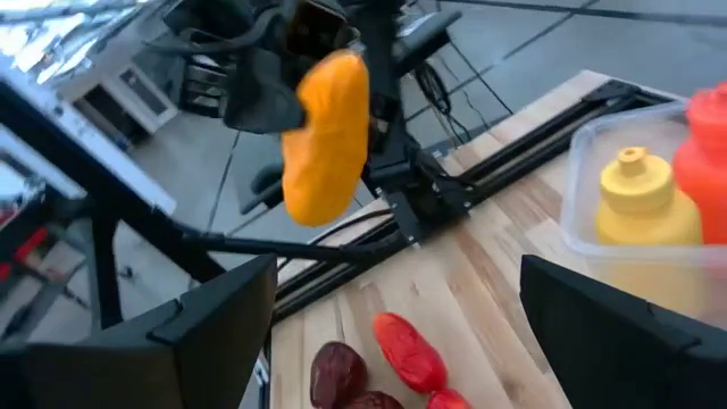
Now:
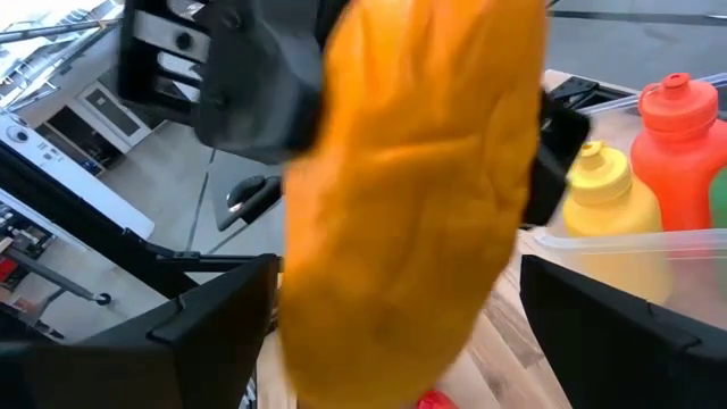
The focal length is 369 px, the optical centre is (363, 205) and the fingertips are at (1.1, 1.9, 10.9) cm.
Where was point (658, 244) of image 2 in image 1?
[697, 259]
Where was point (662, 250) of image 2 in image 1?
[701, 265]
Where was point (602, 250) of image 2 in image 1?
[636, 260]
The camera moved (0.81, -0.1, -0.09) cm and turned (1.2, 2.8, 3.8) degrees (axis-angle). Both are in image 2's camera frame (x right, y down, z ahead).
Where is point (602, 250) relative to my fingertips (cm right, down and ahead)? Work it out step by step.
In image 1: (636, 260)
Lens distortion: small
Without the rotation = (636, 260) rotated by (-1.2, -2.8, -3.8) degrees = (613, 249)
Shift in x = 613 - 602 = 11 px
Pixels from centre = 613 - 363 = 250 px
Depth = (focal length * move right - pixels from centre * move ahead) / shift = (369 * 0.81 - 250 * (-0.09)) / 11 = (298.89 - (-22.5)) / 11 = 321.39 / 11 = 29.2 cm
Right of the camera ~ 19.1 cm
Down from the camera ~ 3.6 cm
From the fingertips = (right, down, depth) - fingertips = (19.1, 3.6, 29.2) - (1.1, 1.9, 10.9) = (18.0, 1.7, 18.3) cm
Between the fingers? no
